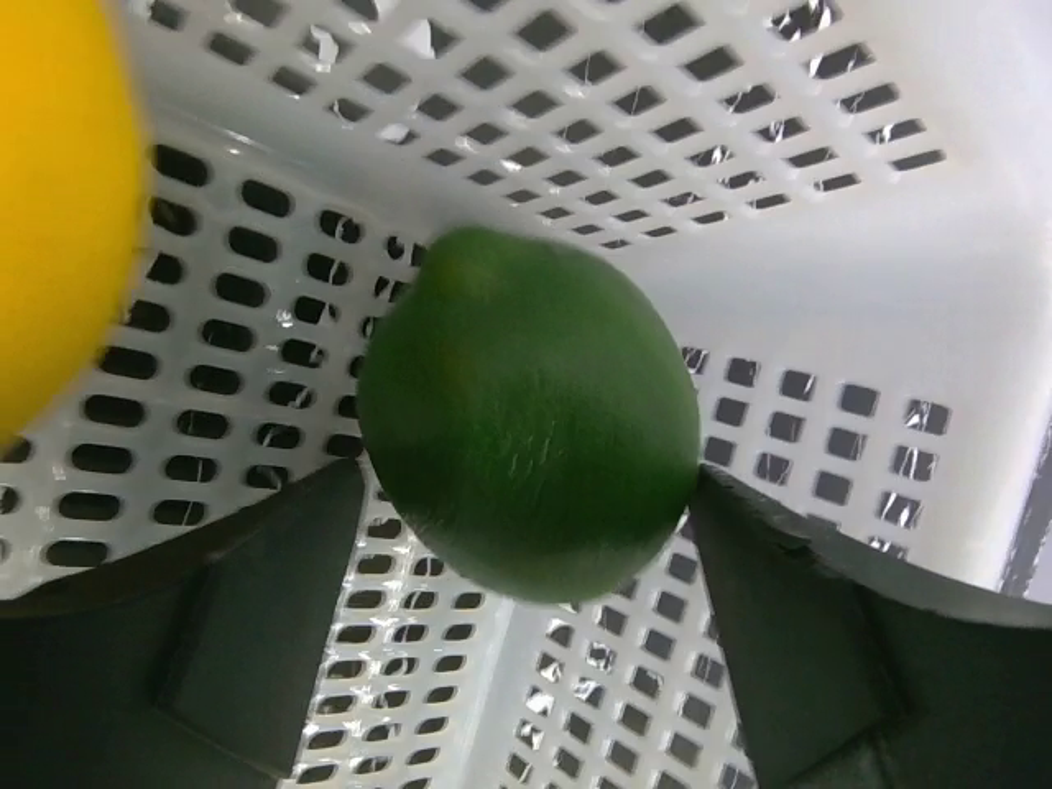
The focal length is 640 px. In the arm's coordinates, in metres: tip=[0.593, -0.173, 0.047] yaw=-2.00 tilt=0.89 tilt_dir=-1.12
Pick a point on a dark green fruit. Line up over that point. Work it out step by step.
Dark green fruit: at (526, 434)
Spot straight below the gripper: (520, 483)
Offset right in the image ≈ -0.024 m
Offset up in the image ≈ 0.023 m
Image right, in the arm's axes = (cos(yaw), sin(yaw)) = (cos(-2.00), sin(-2.00)) = (-0.416, -0.909)
Image up, in the arm's axes = (-sin(yaw), cos(yaw)) = (0.909, -0.416)
Move = offset right × image right + offset up × image up = -0.024 × (-0.416, -0.909) + 0.023 × (0.909, -0.416) = (0.031, 0.012) m
Target = tip + move = (0.593, -0.173) + (0.031, 0.012) = (0.624, -0.161) m
Length of the move = √(0.031² + 0.012²) = 0.033 m
Lined up before moving (within 0.02 m)? 0.033 ≥ 0.02, so no
